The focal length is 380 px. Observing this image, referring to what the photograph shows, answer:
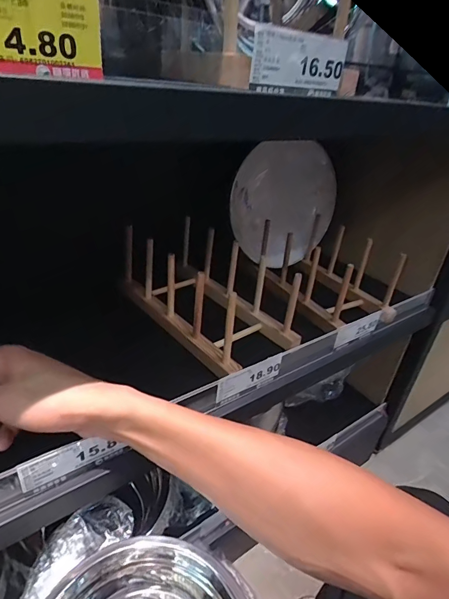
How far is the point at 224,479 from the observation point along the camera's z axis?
28.6 cm

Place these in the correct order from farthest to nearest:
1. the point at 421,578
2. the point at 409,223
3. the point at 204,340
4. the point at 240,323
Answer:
the point at 409,223 > the point at 240,323 > the point at 204,340 > the point at 421,578

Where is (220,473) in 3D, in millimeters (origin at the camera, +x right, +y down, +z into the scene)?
(-3, 130, 286)

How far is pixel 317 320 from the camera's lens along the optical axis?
559 mm

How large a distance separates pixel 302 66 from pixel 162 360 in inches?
16.89

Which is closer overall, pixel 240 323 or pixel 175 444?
pixel 175 444

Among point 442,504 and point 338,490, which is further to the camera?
point 442,504

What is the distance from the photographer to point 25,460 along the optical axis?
0.986ft

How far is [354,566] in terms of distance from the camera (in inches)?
10.62

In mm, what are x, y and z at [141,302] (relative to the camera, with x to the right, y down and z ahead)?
(-122, 5, 558)

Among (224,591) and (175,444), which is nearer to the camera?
(175,444)

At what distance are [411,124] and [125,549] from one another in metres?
0.46

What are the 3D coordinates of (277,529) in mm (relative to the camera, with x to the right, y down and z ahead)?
(38, 168, 279)

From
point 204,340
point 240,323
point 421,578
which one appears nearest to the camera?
point 421,578

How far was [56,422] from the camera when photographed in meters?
0.29

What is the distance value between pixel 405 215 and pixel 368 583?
1.660 feet

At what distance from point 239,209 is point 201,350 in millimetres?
290

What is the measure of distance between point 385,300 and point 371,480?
1.123ft

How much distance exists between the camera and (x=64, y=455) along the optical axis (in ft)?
1.05

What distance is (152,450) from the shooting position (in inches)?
11.94

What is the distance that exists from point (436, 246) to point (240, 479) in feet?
1.62

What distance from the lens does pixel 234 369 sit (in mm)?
438

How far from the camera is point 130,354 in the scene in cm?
57.9
